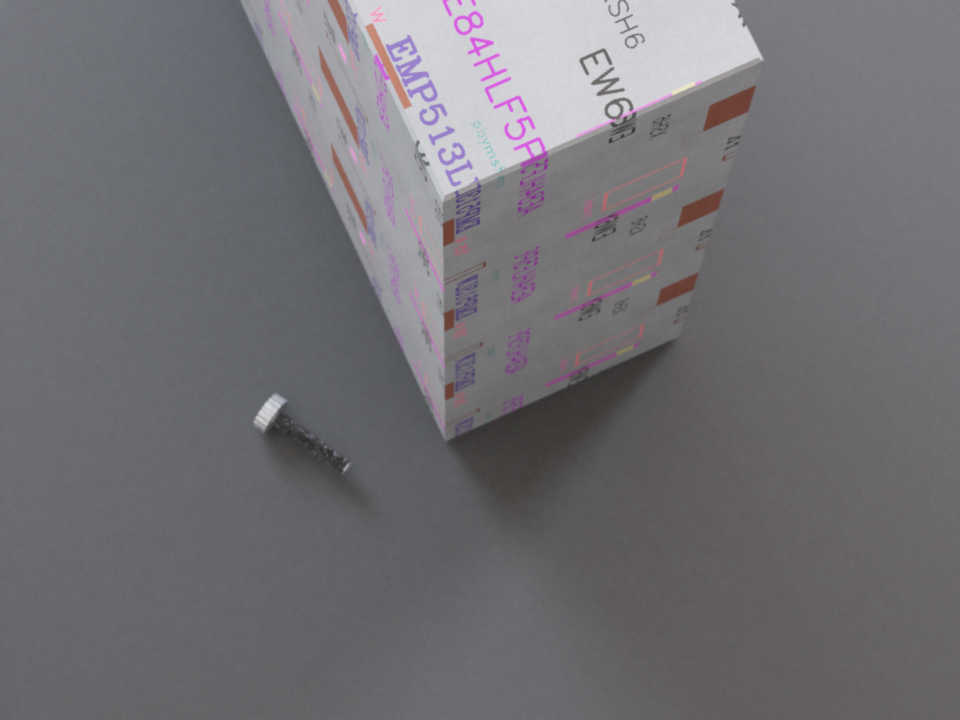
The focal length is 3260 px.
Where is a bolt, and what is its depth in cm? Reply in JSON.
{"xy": [297, 433], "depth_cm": 78.5}
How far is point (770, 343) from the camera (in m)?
0.798
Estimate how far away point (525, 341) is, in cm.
72.1
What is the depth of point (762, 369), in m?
0.796
